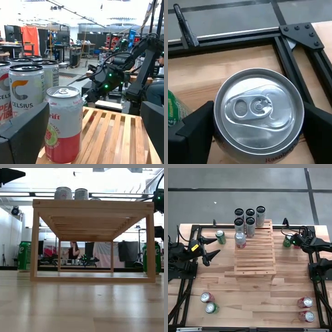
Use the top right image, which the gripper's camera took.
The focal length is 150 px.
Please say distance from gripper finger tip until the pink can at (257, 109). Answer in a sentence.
The distance from the fingertips to the pink can at (257, 109) is 0.020 m.
